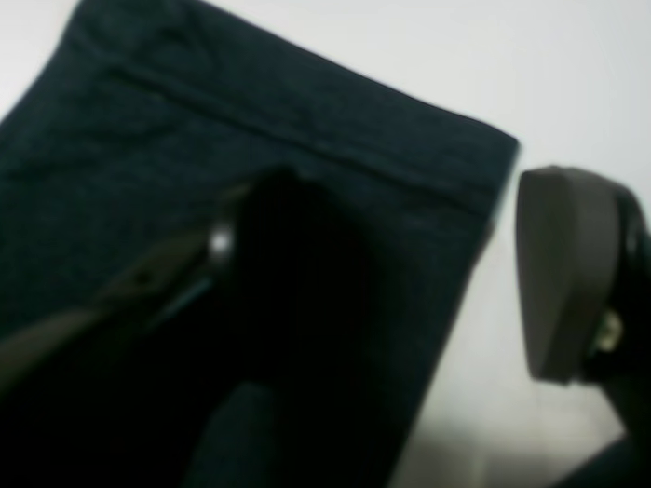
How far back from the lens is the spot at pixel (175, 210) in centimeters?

12.9

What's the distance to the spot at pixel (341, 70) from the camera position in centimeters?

12.9

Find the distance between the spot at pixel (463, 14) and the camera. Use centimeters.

12.5

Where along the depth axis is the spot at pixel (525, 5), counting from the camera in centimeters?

12.3

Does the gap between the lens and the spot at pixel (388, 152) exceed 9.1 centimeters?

yes

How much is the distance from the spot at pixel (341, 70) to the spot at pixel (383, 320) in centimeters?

6.3

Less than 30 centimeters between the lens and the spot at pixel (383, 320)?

yes

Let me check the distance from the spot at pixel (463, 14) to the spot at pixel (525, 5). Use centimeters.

1.7

